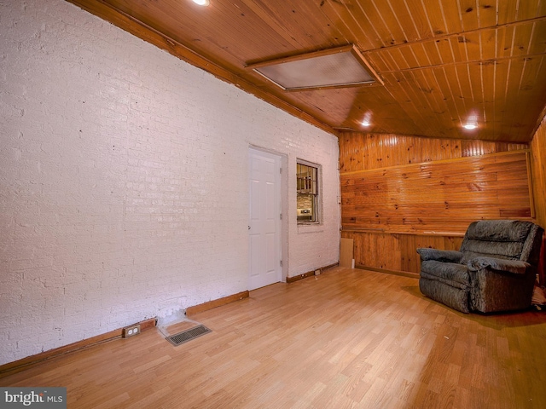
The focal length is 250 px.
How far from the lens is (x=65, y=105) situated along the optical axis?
84.2 inches

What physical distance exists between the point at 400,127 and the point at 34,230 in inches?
197

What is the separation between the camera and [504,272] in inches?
110

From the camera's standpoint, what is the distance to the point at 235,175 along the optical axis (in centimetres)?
350

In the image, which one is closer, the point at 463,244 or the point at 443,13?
the point at 443,13

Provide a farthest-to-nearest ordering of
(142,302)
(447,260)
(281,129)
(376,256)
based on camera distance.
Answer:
1. (376,256)
2. (281,129)
3. (447,260)
4. (142,302)

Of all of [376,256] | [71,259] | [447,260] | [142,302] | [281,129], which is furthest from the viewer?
[376,256]

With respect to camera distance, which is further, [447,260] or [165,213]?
[447,260]

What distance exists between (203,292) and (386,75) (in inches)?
126

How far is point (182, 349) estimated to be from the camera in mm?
2172

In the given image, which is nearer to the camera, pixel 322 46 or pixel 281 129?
pixel 322 46

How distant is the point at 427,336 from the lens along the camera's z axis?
2355 millimetres

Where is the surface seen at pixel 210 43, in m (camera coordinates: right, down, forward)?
(-0.69, -1.78, 2.79)

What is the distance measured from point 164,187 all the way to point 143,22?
1673mm

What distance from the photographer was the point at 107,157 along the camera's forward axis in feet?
7.73

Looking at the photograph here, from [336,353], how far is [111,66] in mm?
3296

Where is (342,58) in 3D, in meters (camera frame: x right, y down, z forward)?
(0.69, -1.45, 2.50)

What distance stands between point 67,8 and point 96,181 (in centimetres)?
150

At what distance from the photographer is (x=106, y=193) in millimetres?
2336

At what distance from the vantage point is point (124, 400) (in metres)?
1.56

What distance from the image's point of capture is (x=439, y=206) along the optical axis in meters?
4.45

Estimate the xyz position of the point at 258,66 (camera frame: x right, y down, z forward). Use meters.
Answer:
(-0.17, -1.65, 3.03)

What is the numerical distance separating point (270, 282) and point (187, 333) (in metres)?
1.90
